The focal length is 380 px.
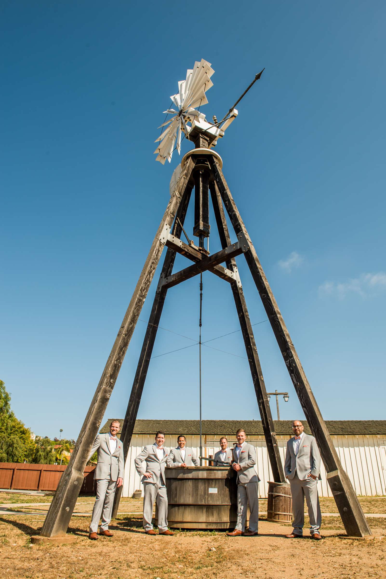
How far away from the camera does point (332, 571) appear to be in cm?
367

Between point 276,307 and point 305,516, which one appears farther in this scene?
point 305,516

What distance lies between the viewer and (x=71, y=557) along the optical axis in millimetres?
4148

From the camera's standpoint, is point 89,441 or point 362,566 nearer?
point 362,566

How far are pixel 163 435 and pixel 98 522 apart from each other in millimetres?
1571

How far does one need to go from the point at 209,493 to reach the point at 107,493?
1.63 metres

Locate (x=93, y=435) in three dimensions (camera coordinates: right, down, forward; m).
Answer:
(-1.48, 2.17, 5.61)

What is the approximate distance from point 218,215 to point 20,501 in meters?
11.6

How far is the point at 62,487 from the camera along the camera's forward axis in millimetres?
5285

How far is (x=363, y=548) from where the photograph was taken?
4.59m

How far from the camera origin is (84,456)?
17.9 feet

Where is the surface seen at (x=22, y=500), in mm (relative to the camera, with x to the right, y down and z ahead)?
(-5983, 7392, 13195)

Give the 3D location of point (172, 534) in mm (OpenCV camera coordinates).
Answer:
(-314, 3681, 5684)

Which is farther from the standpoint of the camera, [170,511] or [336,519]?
[336,519]

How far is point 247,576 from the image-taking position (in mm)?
3555

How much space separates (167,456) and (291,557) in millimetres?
2820

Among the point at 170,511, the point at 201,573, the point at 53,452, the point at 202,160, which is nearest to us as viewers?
the point at 201,573

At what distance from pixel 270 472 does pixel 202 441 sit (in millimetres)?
3857

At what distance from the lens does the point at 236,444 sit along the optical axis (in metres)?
6.81

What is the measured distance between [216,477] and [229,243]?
5.50 metres

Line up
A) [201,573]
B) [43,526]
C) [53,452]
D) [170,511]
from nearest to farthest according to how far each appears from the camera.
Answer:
[201,573], [43,526], [170,511], [53,452]

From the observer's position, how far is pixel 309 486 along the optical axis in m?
5.60

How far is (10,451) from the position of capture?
104ft
